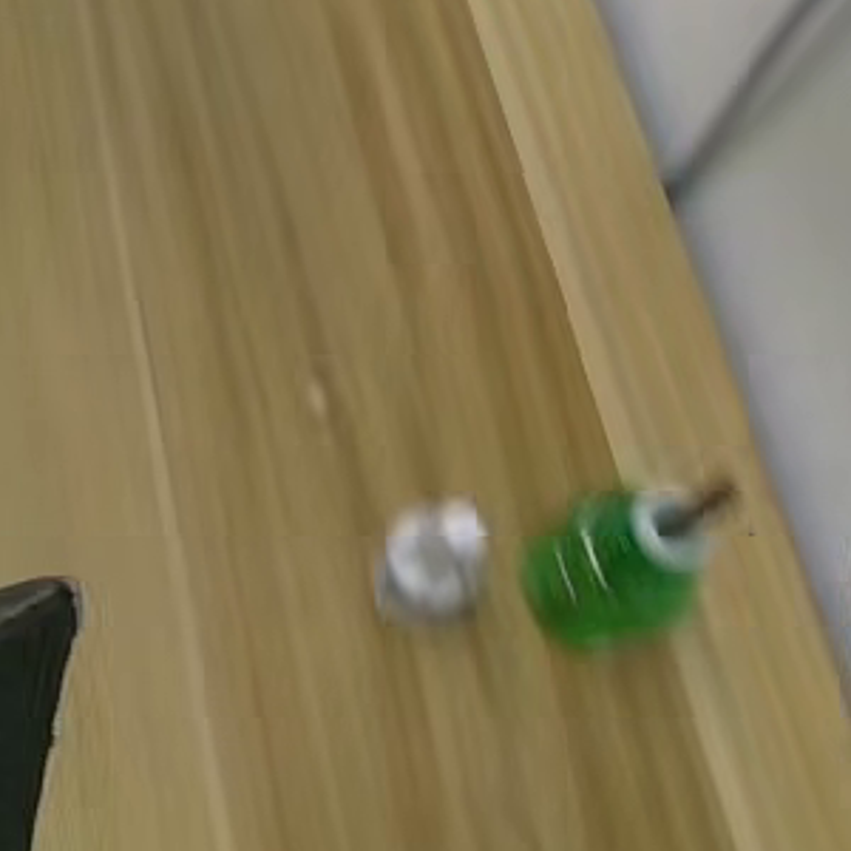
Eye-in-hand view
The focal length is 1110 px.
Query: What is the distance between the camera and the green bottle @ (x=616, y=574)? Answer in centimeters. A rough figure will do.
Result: 29
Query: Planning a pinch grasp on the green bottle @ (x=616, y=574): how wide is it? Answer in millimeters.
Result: 49
